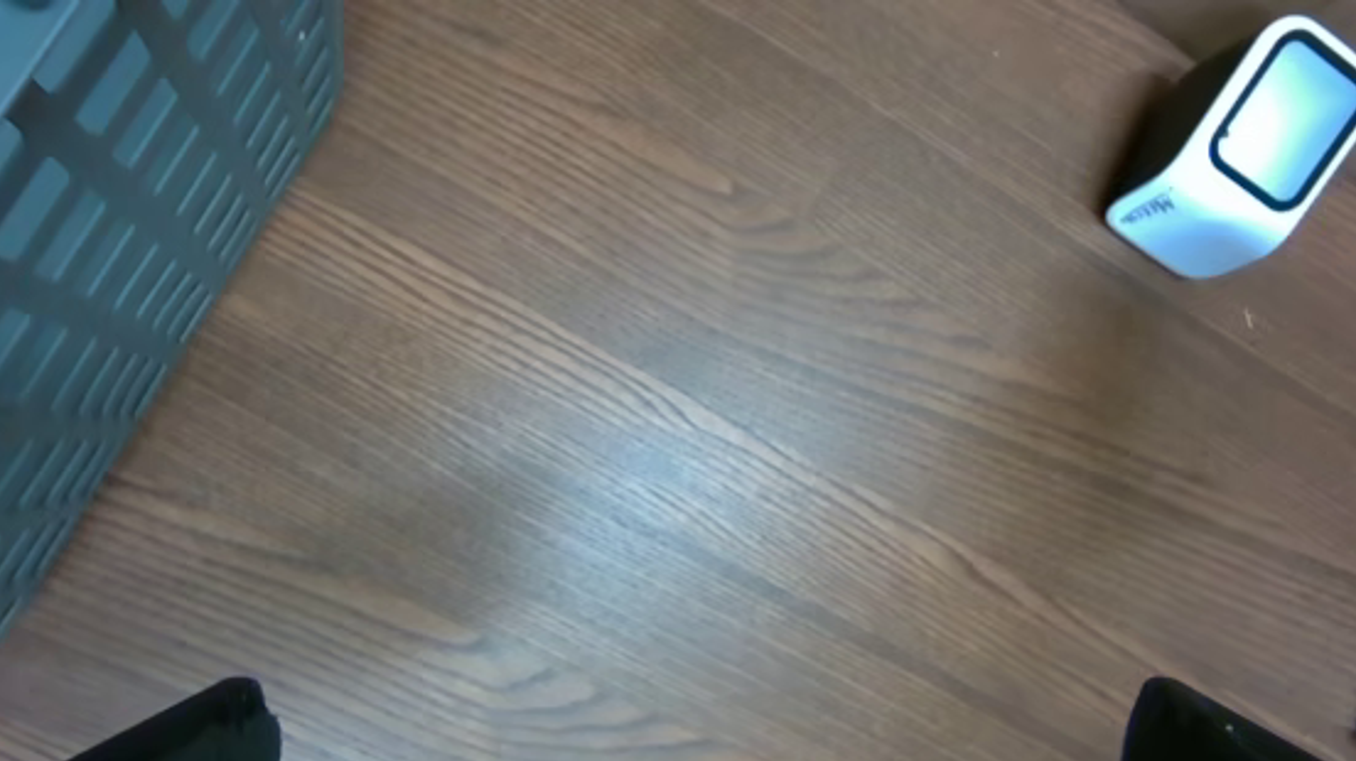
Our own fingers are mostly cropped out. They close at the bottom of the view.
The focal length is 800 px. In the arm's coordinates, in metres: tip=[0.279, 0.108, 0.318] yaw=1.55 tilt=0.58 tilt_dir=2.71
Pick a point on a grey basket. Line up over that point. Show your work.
Grey basket: pixel (99, 126)
Spot straight below the gripper: (498, 551)
Gap right in the picture ≈ -0.109 m
Gap up in the picture ≈ 0.117 m
Picture right, in the arm's axes = (cos(yaw), sin(yaw)) = (cos(1.55), sin(1.55)) = (0.021, 1.000)
Picture up, in the arm's axes = (-sin(yaw), cos(yaw)) = (-1.000, 0.021)
Move = gap right × picture right + gap up × picture up = -0.109 × (0.021, 1.000) + 0.117 × (-1.000, 0.021) = (-0.119, -0.107) m
Target = tip + move = (0.279, 0.108) + (-0.119, -0.107) = (0.160, 0.001) m
Length of the move = √((-0.119)² + (-0.107)²) = 0.160 m
Lined up already (within 0.02 m)? 0.160 ≥ 0.02, so no
